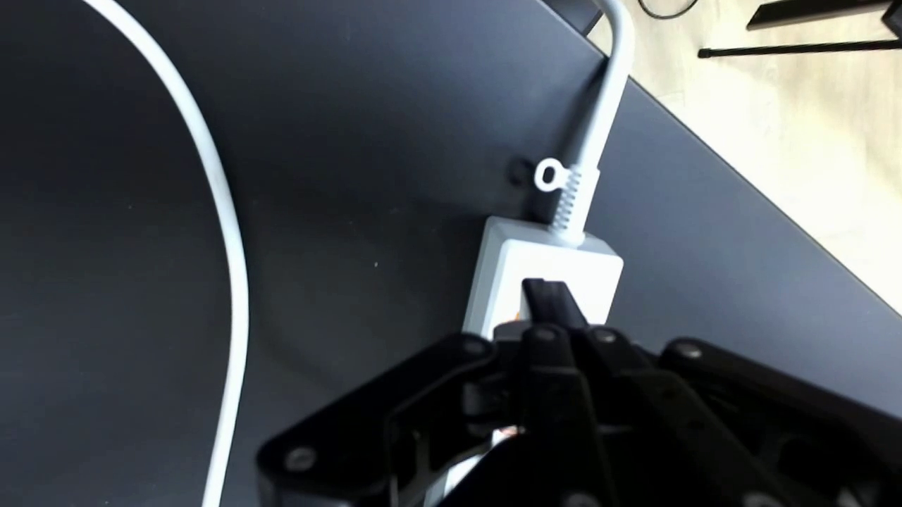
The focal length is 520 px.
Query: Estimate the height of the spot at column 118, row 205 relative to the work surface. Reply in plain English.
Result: It's 0.0 cm up.
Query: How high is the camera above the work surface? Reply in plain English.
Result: The camera is at 22.1 cm.
